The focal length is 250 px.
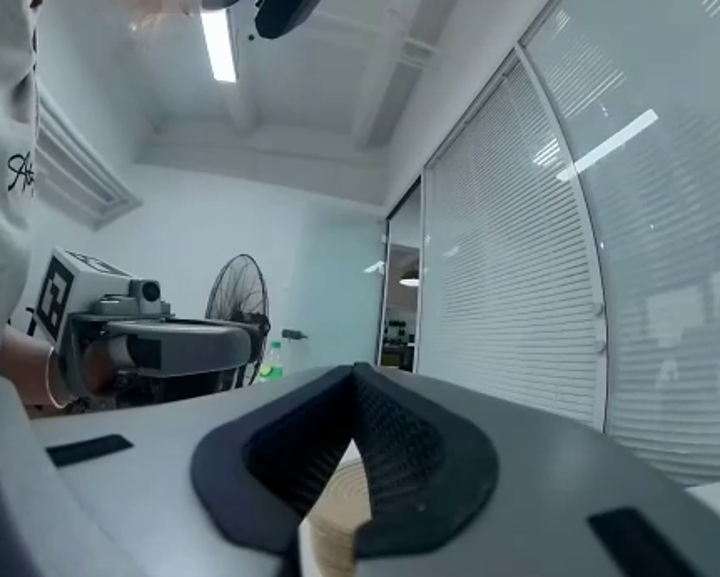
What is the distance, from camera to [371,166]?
277.3 cm

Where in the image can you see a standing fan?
(236, 298)

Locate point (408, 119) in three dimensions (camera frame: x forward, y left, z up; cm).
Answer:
(217.4, -50.7, 168.9)

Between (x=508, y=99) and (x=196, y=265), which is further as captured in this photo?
(x=196, y=265)

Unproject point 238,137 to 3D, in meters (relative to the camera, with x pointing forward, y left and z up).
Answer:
(2.464, 1.463, 1.735)

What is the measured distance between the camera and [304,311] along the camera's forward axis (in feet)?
7.51

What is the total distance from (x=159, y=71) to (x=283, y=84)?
4.650 ft

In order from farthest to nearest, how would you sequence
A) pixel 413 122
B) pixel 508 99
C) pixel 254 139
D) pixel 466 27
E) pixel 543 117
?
pixel 254 139 → pixel 413 122 → pixel 466 27 → pixel 508 99 → pixel 543 117

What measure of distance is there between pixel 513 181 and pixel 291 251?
6.387ft

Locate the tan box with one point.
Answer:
[339,515]

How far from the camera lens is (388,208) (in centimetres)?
248.3

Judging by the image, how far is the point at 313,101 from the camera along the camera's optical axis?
2289 millimetres

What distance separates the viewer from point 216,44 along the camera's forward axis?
1097mm

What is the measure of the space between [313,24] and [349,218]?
1883 mm

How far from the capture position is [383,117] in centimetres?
247.1

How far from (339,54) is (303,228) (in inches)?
68.58

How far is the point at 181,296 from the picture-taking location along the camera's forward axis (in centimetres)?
208.1

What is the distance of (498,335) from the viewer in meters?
0.93

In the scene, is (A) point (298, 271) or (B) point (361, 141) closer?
(A) point (298, 271)
